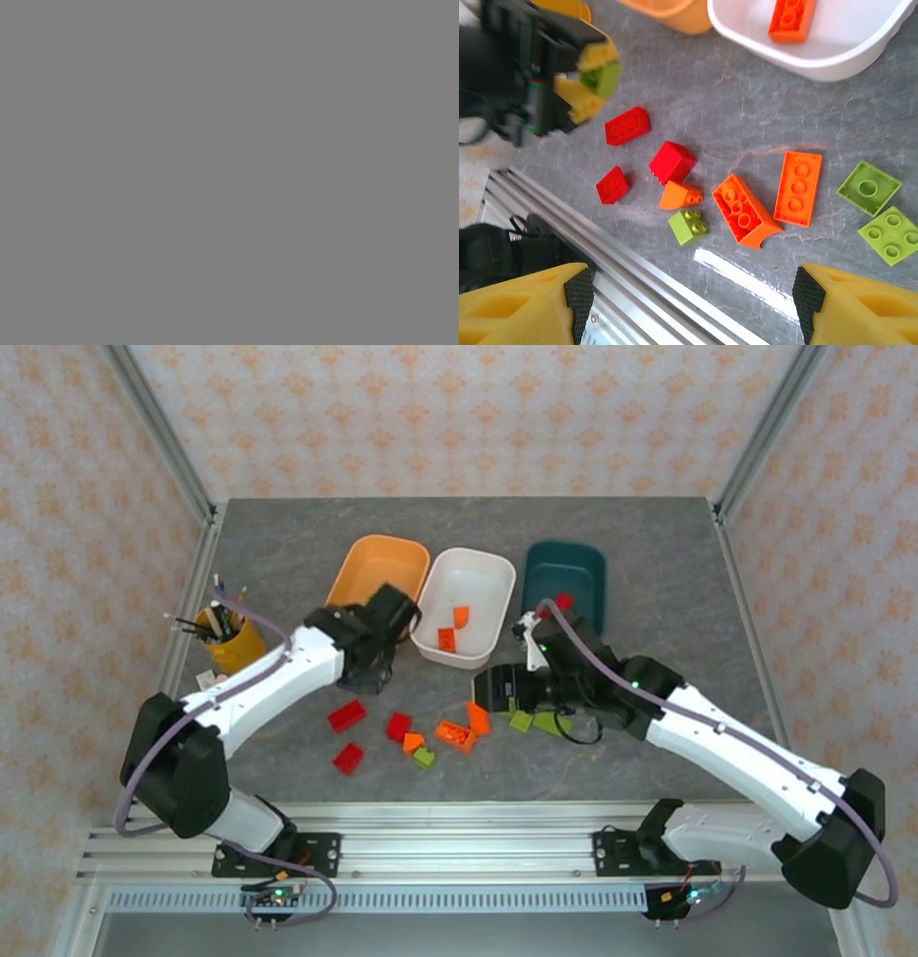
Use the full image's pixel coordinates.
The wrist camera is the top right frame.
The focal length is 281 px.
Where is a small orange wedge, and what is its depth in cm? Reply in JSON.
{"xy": [680, 195], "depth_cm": 29.7}
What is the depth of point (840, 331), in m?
0.066
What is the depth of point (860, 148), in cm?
23.7
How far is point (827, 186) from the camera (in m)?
0.249
